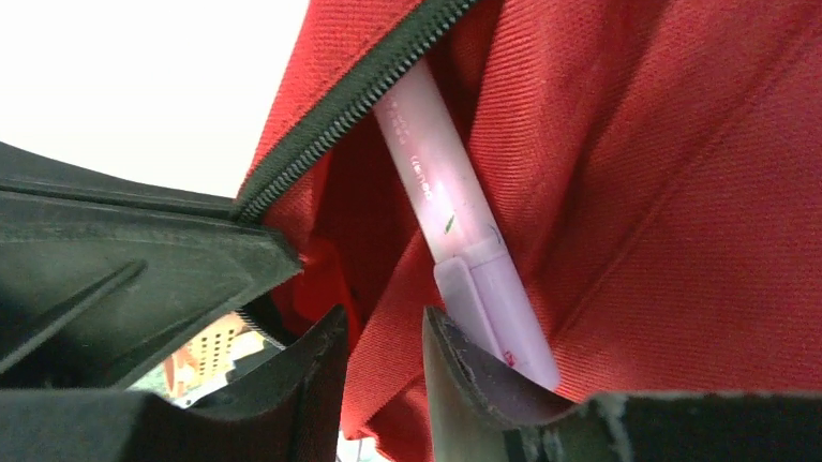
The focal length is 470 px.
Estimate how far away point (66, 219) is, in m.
0.099
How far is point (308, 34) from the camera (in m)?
0.094
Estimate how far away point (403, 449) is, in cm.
18.7
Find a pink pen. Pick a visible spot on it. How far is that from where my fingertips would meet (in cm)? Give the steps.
Where the fingertips would meet: at (386, 314), depth: about 14.9 cm
Pink pen: at (434, 177), depth: about 12.2 cm
Ahead = object depth - fingertip depth = 12.2 - 14.9 = -2.7 cm
Right of the fingertips: about 1.3 cm
Down from the fingertips: about -3.9 cm
Total distance = sqrt(ahead^2 + right^2 + down^2) = sqrt((-2.7)^2 + 1.3^2 + (-3.9)^2) = 4.9 cm
